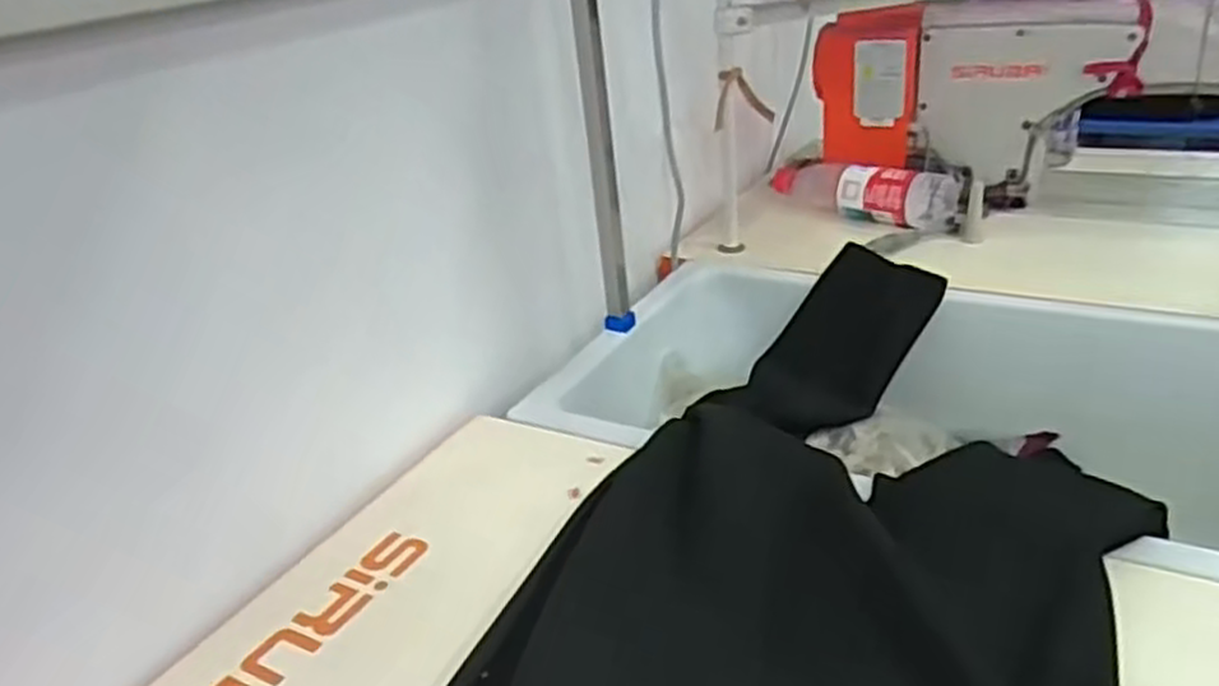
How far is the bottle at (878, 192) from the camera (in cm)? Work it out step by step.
Edges: (770, 183), (958, 204)
Physical size: about 23.1 cm
Size in the image = sqrt((958 - 770)^2 + (204 - 183)^2) = 189 px
Focal length: about 900 px
Distance from the camera = focal length * physical size / size in the image = 900 * 23.1 / 189 = 110.0 cm
